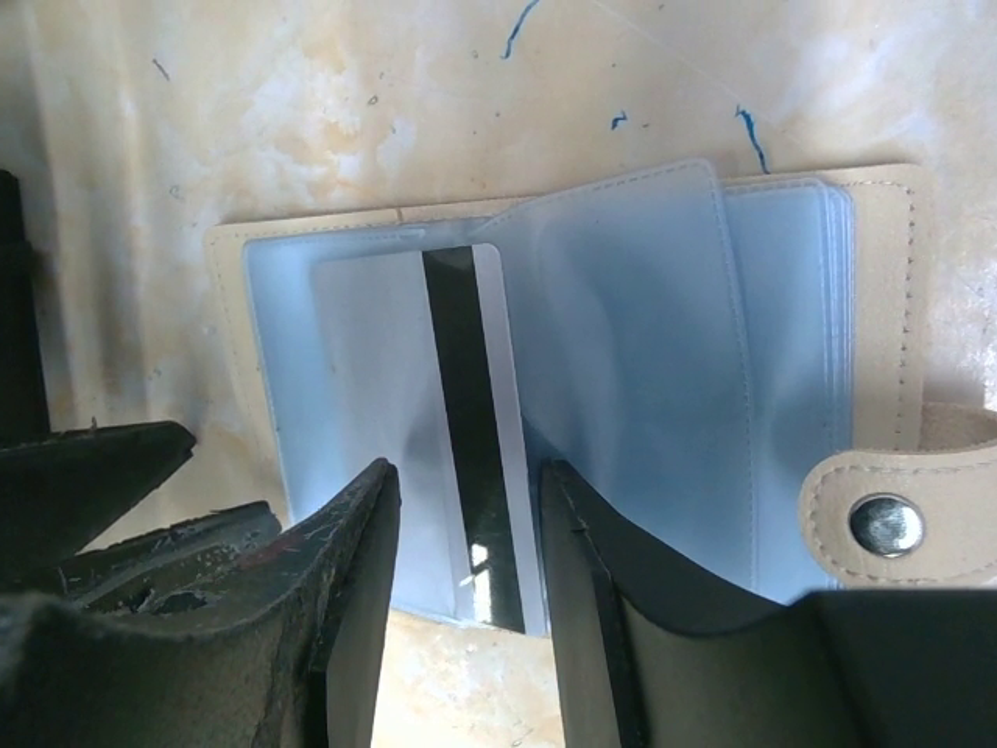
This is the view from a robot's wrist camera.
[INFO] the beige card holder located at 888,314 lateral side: right
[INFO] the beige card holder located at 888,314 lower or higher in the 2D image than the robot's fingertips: higher
